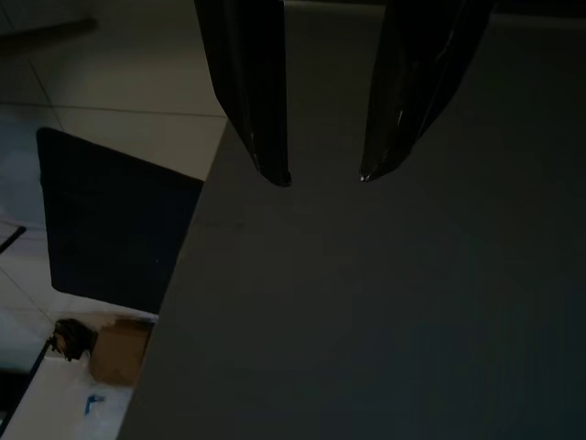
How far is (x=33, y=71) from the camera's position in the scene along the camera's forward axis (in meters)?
0.851

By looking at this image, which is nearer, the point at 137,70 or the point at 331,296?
the point at 331,296

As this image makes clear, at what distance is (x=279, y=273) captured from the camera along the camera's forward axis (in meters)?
0.264

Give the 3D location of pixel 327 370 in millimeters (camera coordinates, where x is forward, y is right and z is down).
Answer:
(222, 21, 87)

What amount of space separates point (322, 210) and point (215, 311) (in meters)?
0.119

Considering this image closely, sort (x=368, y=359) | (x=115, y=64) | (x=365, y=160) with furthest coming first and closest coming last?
(x=115, y=64)
(x=368, y=359)
(x=365, y=160)

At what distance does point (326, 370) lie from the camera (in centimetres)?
22.2

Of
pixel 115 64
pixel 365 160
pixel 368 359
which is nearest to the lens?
pixel 365 160

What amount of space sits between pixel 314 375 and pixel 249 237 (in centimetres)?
11.1

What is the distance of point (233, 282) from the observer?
0.257m

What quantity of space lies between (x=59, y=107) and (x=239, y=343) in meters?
0.962

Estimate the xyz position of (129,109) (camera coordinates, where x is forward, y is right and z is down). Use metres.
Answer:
(0.911, -0.407, -0.294)

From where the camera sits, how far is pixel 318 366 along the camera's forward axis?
0.734 feet

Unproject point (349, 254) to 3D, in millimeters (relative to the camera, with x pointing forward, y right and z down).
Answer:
(279, 43, 21)

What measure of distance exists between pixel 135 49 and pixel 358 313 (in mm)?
817

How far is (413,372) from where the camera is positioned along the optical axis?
224 mm

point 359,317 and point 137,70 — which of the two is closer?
point 359,317

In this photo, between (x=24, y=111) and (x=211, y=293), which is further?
(x=24, y=111)

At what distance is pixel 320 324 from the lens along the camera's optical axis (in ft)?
0.792

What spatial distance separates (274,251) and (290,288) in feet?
0.108

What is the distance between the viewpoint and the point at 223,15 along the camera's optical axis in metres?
0.063

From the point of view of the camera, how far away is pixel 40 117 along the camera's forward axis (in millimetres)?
944

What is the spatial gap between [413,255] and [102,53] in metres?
0.850
